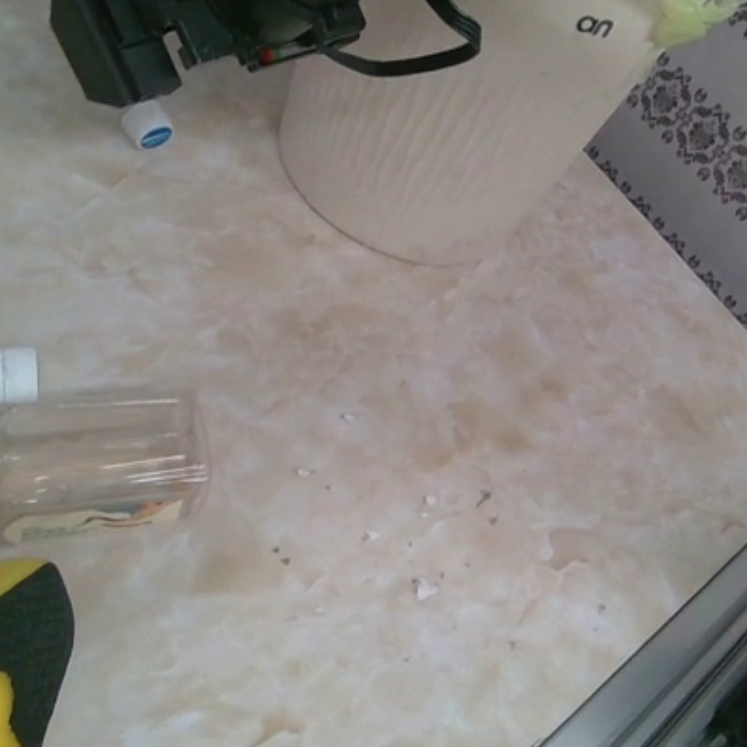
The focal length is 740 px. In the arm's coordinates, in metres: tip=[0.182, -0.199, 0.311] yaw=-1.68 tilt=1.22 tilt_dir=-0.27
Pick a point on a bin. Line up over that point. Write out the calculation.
Bin: pixel (461, 119)
Spot straight below the gripper: below the picture
Gap right in the picture ≈ 0.082 m
Gap up in the picture ≈ 0.376 m
Picture right, in the arm's axes = (cos(yaw), sin(yaw)) = (cos(-1.68), sin(-1.68)) = (-0.109, -0.994)
Picture up, in the arm's axes = (-sin(yaw), cos(yaw)) = (0.994, -0.109)
Move = gap right × picture right + gap up × picture up = 0.082 × (-0.109, -0.994) + 0.376 × (0.994, -0.109) = (0.365, -0.122) m
Goal = tip + move = (0.182, -0.199) + (0.365, -0.122) = (0.547, -0.321) m
Length of the move = √(0.365² + (-0.122)²) = 0.385 m
Lined up to begin with (within 0.02 m)? 0.385 ≥ 0.02, so no
